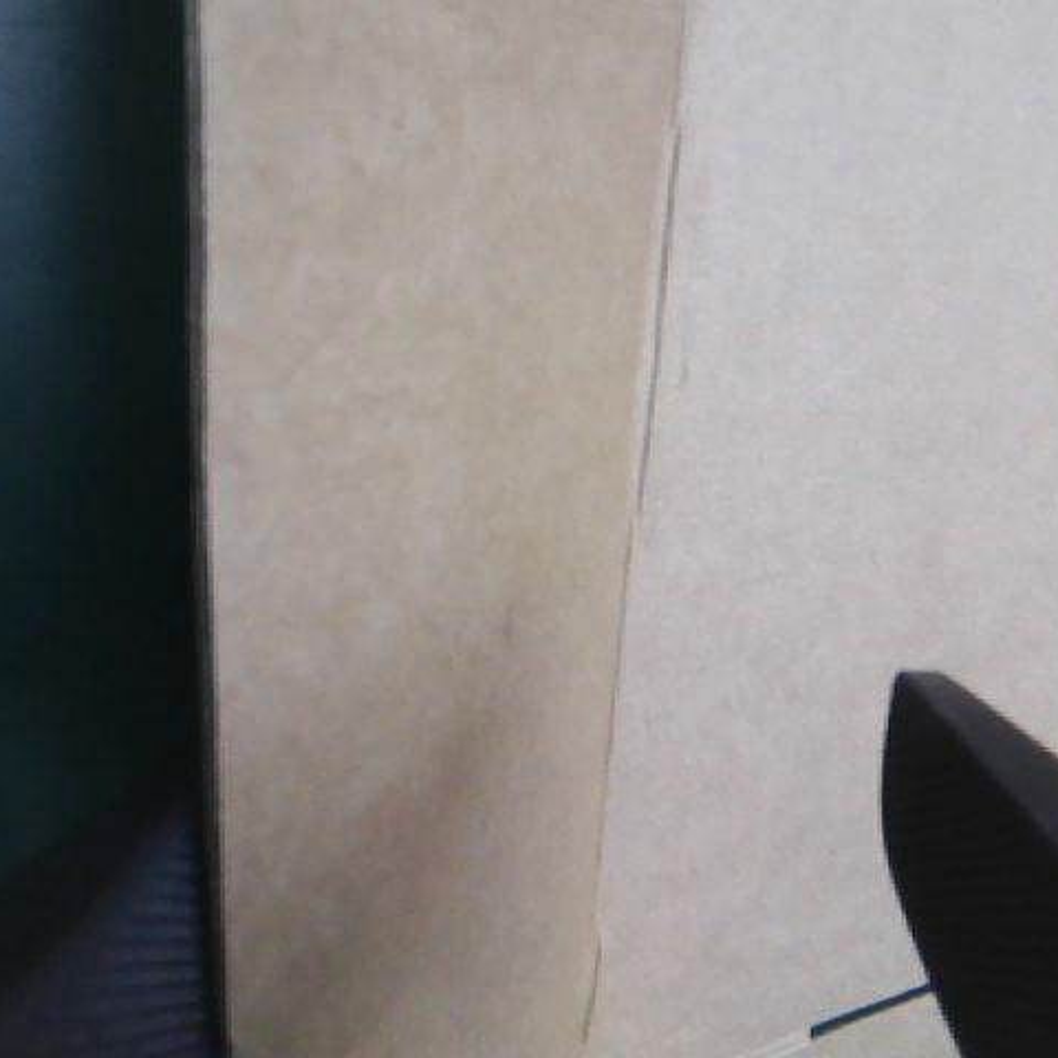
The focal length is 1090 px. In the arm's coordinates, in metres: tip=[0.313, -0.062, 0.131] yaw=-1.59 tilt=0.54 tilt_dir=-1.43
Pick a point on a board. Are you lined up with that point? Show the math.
Board: pixel (944, 331)
Going straight down, the gripper lands at: (410, 603)
Error right in the image ≈ 0.111 m
Error up in the image ≈ 0.030 m
Image right, in the arm's axes = (cos(yaw), sin(yaw)) = (cos(-1.59), sin(-1.59)) = (-0.019, -1.000)
Image up, in the arm's axes = (-sin(yaw), cos(yaw)) = (1.000, -0.019)
Move = error right · image right + error up · image up = 0.111 · (-0.019, -1.000) + 0.030 · (1.000, -0.019) = (0.028, -0.112) m
Target = tip + move = (0.313, -0.062) + (0.028, -0.112) = (0.341, -0.174) m
Length of the move = √(0.028² + (-0.112)²) = 0.115 m
Lined up (within 0.02 m)? 0.115 ≥ 0.02, so no
